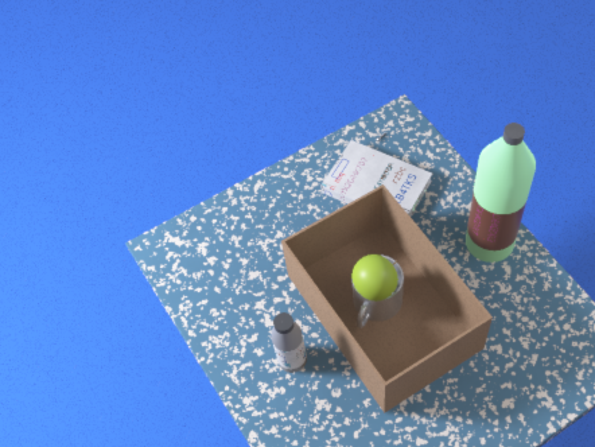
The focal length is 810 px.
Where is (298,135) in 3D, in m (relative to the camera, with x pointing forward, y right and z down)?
(2.387, 0.003, -0.256)

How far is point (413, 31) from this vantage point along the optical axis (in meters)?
2.572

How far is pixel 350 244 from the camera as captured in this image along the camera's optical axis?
1.445 metres

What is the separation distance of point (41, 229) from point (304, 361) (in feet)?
3.977

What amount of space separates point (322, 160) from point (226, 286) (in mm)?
311

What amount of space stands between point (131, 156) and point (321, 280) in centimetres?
114.8

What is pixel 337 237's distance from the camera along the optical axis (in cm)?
140.7

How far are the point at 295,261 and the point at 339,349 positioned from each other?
6.64 inches

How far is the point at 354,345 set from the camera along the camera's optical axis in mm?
1219

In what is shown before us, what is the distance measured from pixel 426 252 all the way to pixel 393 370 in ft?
0.663

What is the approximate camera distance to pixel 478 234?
135.0 centimetres

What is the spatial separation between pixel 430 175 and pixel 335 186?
17.5 cm

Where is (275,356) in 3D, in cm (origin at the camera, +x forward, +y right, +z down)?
(134.6, -3.7, 22.0)

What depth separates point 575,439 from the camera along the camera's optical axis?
1.832m

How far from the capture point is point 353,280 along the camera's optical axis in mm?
1275

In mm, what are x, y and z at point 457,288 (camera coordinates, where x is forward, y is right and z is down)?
(1281, 255, 104)

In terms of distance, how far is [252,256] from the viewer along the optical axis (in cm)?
145.3

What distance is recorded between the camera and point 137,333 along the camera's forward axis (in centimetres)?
209.0
